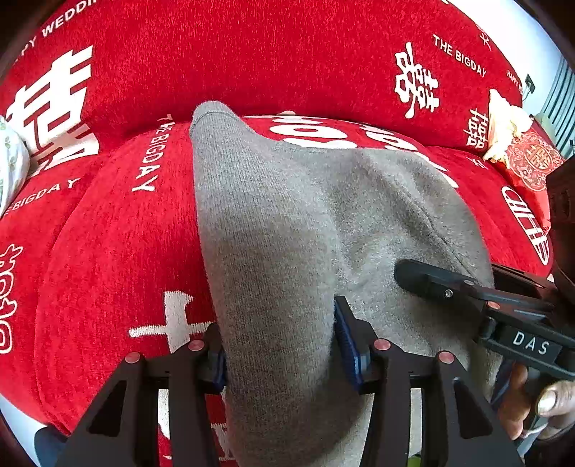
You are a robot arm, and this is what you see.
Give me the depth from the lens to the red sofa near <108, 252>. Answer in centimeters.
About 16 centimeters
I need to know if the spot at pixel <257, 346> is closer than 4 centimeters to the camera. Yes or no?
No
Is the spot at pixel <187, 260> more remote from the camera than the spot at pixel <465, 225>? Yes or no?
Yes
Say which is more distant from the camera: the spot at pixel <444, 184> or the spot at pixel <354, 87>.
The spot at pixel <354, 87>
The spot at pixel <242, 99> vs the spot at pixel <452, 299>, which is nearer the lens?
The spot at pixel <452, 299>
